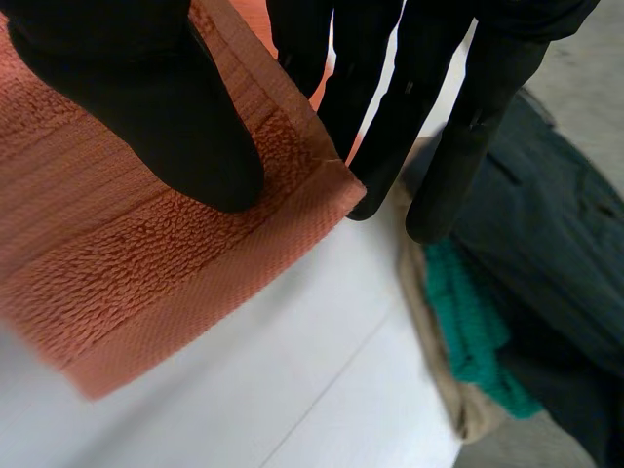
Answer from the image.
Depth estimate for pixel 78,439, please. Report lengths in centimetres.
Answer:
16.9 centimetres.
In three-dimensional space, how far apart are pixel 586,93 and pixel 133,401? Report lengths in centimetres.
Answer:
63.0 centimetres.
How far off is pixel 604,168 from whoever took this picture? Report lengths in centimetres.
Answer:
53.8 centimetres.
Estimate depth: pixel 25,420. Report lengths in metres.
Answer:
0.159 metres.
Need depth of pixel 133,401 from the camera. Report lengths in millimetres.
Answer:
183 millimetres.
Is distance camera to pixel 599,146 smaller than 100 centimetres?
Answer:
Yes.
